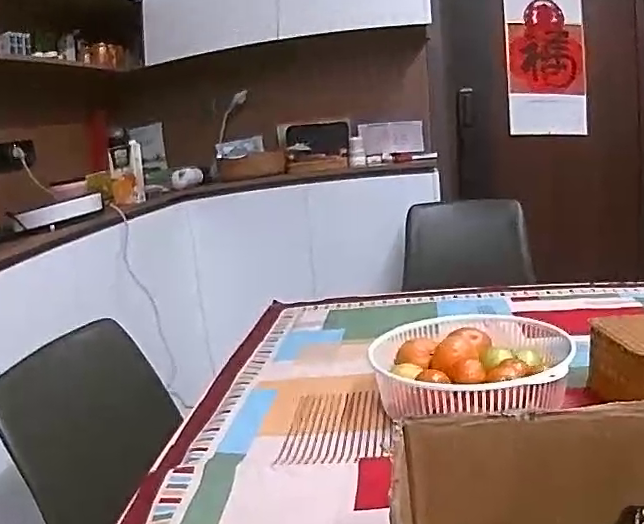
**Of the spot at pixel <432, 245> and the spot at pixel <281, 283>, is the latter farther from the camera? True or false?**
true

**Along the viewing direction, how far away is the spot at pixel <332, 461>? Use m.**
0.63 metres

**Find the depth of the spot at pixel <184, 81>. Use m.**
2.36 metres

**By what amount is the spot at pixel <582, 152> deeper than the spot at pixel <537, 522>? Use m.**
2.00 metres

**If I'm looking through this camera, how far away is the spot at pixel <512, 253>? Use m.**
1.77 metres

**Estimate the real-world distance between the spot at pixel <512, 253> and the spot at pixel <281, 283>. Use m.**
0.81 metres

